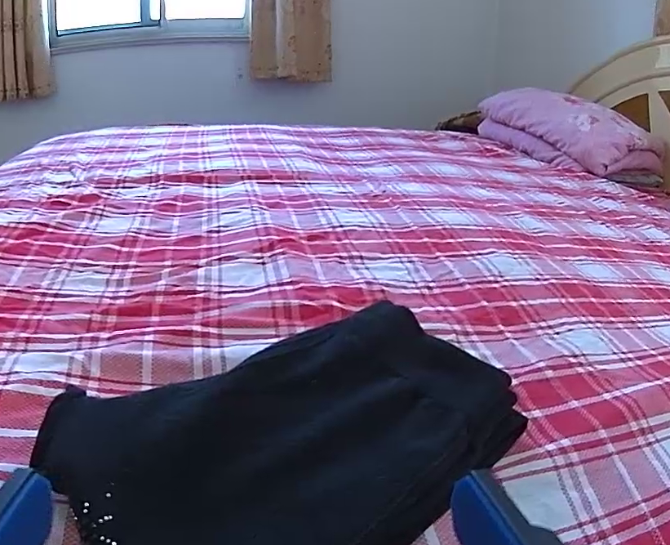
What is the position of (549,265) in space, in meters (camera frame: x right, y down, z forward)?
(0.289, -0.015, 0.627)

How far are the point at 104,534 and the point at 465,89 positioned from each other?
2.607m

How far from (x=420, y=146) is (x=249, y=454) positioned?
3.979 feet

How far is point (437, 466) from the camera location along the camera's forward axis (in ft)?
0.868

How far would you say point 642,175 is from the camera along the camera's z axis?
1.305 meters

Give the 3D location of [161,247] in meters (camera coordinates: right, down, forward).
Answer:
(-0.203, -0.032, 0.564)

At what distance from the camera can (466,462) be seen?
0.915 feet

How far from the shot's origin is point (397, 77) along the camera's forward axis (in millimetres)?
2327

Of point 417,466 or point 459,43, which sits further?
point 459,43

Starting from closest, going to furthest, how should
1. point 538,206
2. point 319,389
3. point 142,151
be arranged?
point 319,389 < point 538,206 < point 142,151

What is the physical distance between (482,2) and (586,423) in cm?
251.3

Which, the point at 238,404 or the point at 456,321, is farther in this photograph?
the point at 456,321

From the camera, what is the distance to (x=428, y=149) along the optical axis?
1296 millimetres

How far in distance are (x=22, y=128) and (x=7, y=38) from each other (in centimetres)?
47.1

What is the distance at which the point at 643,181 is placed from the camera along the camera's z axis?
131.4 centimetres

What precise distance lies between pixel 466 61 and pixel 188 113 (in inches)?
55.50

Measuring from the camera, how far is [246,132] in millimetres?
1308

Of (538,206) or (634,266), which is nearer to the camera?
(634,266)

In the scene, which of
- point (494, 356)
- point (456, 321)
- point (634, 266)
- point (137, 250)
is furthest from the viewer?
point (634, 266)

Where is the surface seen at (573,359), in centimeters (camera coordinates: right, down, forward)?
(22.7, 7.3, 42.8)

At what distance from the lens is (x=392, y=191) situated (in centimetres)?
86.6

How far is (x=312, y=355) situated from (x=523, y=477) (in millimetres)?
165

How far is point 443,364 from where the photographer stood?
342mm
